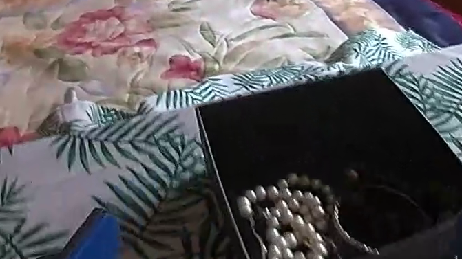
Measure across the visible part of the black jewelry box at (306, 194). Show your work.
Physical size ≈ 13.4 cm
Edge pixels: (228, 223), (445, 143)
Apparent size = √((445 - 228)² + (223 - 143)²) = 231 px
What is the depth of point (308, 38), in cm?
96.8
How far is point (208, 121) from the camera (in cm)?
25.4
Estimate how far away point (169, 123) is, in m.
0.323
